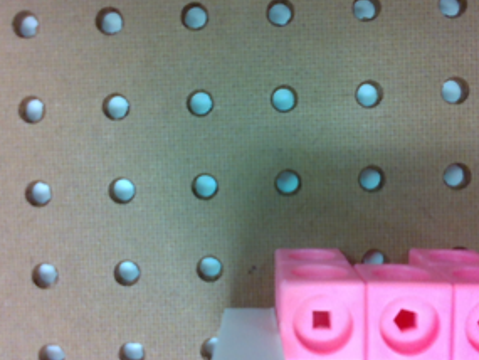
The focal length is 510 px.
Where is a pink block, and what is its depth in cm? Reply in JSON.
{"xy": [409, 296], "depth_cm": 11.9}
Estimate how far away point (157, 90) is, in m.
0.156
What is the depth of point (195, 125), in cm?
15.6
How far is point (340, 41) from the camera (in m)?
0.154
